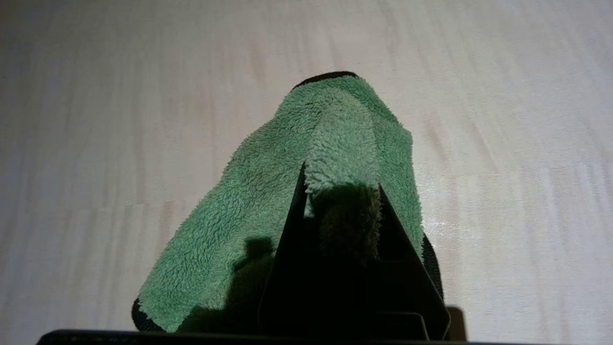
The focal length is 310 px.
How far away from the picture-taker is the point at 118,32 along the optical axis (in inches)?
8.21

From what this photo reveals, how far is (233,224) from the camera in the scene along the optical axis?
13.2 centimetres

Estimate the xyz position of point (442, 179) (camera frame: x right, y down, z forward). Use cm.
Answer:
(7.0, 0.1, 16.1)

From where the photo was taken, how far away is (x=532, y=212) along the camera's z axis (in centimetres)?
15.2

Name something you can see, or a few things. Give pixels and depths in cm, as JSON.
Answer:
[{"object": "tabletop", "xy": [502, 144], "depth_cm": 16.2}, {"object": "cloth", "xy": [268, 191], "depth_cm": 13.4}]

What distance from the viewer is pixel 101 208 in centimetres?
17.7

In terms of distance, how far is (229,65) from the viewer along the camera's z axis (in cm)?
19.2

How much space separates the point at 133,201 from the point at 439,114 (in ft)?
0.585

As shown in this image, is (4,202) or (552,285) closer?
(552,285)

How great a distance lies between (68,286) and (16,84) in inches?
5.67

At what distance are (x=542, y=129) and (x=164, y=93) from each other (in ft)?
0.709

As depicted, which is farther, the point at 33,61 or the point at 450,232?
the point at 33,61

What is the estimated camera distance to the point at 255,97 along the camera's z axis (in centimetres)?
18.4

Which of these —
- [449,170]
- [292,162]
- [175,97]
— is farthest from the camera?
[175,97]

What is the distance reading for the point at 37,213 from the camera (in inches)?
7.09

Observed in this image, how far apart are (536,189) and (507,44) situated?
85 mm

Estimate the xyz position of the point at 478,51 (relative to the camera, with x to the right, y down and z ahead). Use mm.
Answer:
(98, -72, 177)

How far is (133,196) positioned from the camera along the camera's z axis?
0.176m
